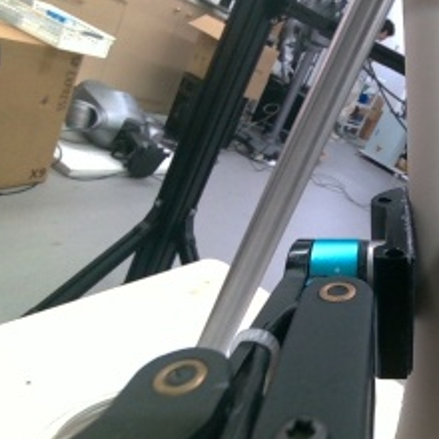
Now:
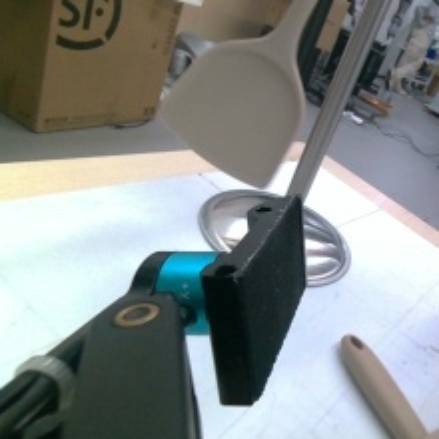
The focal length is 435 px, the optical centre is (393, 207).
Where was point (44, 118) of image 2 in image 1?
out of view
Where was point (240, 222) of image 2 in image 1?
out of view
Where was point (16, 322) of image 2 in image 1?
out of view
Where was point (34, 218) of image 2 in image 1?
out of view
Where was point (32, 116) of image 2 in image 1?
out of view
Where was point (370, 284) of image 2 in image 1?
out of view
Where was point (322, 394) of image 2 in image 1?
out of view
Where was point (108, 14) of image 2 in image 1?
out of view
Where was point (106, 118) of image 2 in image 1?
out of view
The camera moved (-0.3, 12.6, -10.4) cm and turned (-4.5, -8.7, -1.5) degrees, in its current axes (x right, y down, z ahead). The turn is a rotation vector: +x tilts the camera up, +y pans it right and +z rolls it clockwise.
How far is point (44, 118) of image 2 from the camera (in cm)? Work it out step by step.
In image 1: out of view, so can't triangulate
Estimated depth ≈ 145.2 cm
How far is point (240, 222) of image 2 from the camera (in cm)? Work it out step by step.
In image 1: out of view, so can't triangulate
Estimated depth ≈ 40.0 cm
